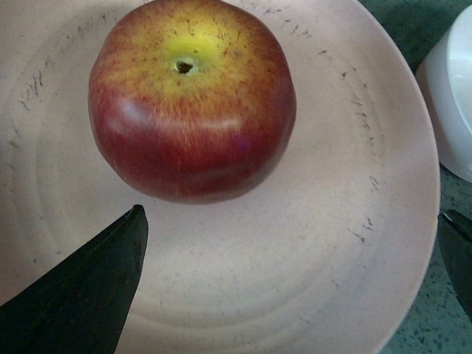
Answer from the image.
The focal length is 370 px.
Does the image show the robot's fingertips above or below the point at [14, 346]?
Above
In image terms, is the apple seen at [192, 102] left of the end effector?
Yes
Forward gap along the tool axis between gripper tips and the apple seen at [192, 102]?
About 27mm
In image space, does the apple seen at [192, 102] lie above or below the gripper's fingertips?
Above
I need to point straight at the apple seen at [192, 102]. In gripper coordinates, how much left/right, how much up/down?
29mm left / 24mm up
